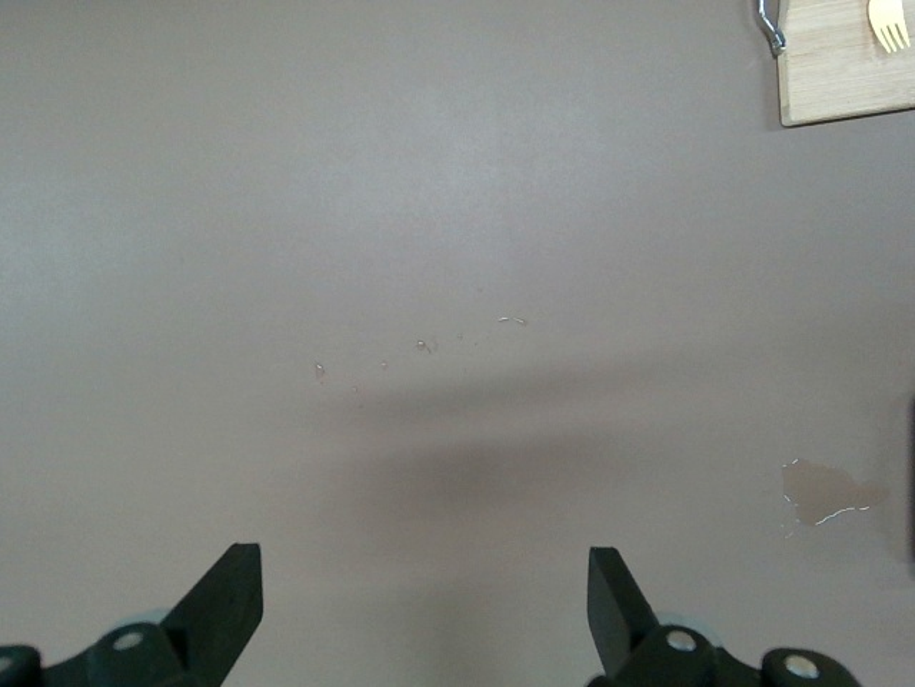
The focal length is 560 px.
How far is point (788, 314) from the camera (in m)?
0.517
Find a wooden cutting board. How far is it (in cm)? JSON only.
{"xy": [837, 75], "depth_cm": 47.8}
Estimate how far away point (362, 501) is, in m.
0.564
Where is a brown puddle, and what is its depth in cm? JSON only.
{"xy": [821, 493], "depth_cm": 54.2}
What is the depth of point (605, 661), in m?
0.132
